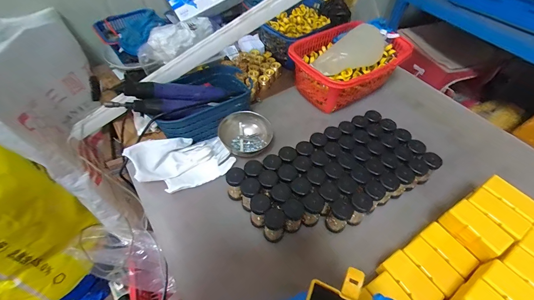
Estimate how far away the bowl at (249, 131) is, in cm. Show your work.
Endpoints: (217, 134), (273, 134)
Actual size: about 12.3 cm
Apparent size = 273 - 217 = 56 px
Focal length: about 260 px
Distance from the camera = focal length * actual size / apparent size = 260 * 12.3 / 56 = 57.1 cm
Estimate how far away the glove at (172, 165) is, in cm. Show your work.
Endpoints: (133, 166), (236, 158)
Actual size: about 20.5 cm
Apparent size = sqrt((236 - 133)^2 + (166 - 158)^2) = 103 px
Distance from the camera = focal length * actual size / apparent size = 260 * 20.5 / 103 = 51.7 cm
